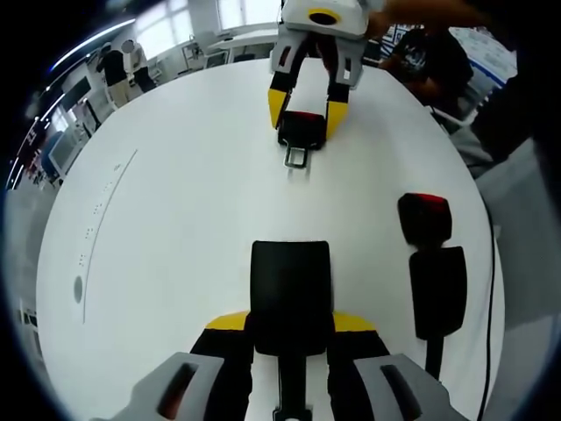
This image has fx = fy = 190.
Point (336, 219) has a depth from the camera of 156 millimeters.
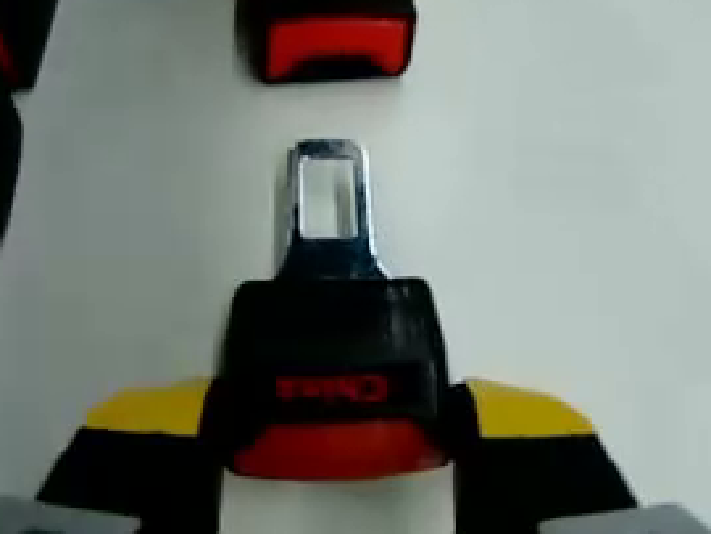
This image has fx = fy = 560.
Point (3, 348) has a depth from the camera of 133 millimeters.
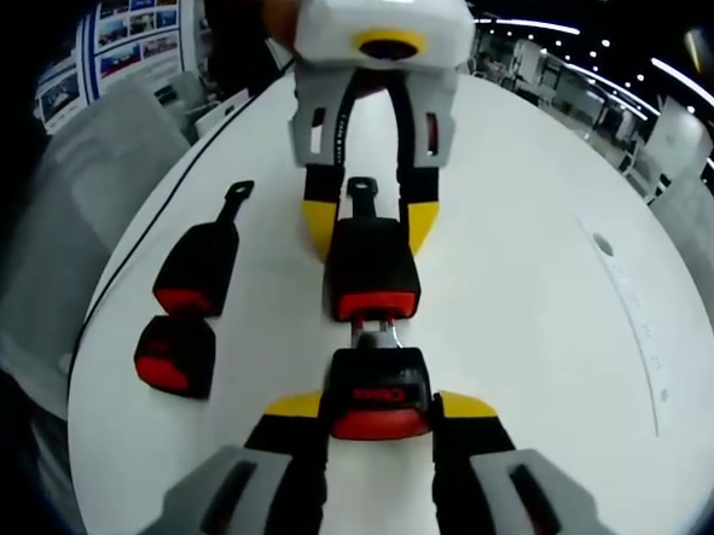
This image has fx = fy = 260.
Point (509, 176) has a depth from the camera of 282 millimeters.
